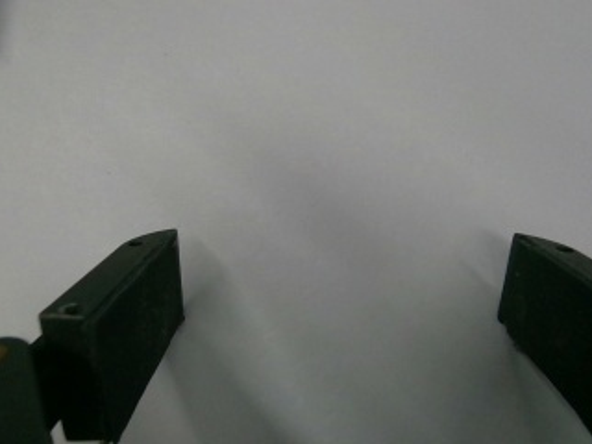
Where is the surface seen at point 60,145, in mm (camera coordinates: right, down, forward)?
(-72, -23, 123)

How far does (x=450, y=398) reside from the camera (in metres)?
0.09

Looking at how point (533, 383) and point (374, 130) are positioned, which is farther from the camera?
point (374, 130)

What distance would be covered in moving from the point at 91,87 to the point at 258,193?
6.9 cm

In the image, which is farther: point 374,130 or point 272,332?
point 374,130

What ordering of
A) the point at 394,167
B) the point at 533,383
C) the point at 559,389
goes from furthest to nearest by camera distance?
the point at 394,167 > the point at 533,383 > the point at 559,389

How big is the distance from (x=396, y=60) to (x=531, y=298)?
0.303 feet

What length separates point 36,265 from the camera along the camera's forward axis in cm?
10.7

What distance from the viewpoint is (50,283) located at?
0.343 feet

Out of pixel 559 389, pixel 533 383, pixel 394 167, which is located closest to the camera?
pixel 559 389

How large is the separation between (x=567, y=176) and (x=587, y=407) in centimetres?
7.6

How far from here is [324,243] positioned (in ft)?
0.35

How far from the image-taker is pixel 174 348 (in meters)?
0.10

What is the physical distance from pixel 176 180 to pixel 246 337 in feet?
0.16

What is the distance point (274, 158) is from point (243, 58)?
0.138ft

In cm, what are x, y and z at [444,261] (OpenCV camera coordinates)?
(3.9, 1.0, 10.5)

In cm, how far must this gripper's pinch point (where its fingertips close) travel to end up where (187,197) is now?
4.3

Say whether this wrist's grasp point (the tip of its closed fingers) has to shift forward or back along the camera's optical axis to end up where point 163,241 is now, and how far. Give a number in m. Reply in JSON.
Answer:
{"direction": "back", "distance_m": 0.031}

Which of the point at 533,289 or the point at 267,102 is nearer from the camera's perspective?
the point at 533,289

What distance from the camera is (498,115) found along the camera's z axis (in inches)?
4.91

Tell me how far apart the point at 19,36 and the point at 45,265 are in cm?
9.1

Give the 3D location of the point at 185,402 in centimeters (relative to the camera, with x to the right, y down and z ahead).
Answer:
(-2.5, 4.1, 9.2)

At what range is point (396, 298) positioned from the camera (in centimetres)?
10.1

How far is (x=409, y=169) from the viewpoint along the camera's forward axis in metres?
0.12

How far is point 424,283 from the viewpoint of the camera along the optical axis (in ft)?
0.34

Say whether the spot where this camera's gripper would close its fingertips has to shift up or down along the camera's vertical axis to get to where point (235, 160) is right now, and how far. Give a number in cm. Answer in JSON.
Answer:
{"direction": "up", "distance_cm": 2.5}

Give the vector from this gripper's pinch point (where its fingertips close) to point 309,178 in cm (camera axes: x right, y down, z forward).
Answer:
(-0.6, -1.9, 0.4)
